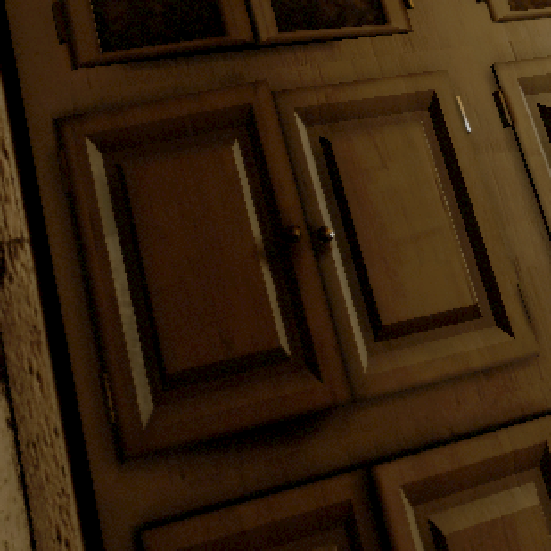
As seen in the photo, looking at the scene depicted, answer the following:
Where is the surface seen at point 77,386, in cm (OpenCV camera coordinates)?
(-25, 14, 74)

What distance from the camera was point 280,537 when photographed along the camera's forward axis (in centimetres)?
71

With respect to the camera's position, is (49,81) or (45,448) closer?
(45,448)

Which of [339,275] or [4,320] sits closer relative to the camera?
[4,320]

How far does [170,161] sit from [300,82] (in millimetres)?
247

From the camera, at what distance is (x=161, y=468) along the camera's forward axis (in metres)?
0.72

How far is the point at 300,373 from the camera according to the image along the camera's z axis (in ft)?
2.46

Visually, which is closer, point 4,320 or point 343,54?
point 4,320

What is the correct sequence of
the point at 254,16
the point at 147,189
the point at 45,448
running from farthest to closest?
the point at 254,16 → the point at 147,189 → the point at 45,448

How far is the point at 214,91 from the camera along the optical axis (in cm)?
85

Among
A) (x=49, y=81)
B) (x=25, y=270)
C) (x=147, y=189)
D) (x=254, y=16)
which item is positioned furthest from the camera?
(x=254, y=16)

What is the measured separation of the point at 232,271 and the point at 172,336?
0.12m

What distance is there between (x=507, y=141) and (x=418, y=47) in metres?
0.21

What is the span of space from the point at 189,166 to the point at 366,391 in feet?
1.29

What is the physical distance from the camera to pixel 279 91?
0.88 metres

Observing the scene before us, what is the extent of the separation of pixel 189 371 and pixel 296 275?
0.19m

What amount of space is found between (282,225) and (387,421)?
0.31 m

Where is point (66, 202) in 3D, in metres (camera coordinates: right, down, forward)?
(-0.28, -0.10, 0.81)

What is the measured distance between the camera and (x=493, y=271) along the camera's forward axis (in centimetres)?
84

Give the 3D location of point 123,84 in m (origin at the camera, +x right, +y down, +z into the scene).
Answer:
(-0.22, -0.27, 0.87)

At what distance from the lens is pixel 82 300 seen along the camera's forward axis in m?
0.77

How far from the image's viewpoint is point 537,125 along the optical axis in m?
0.94

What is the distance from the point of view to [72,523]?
67 centimetres
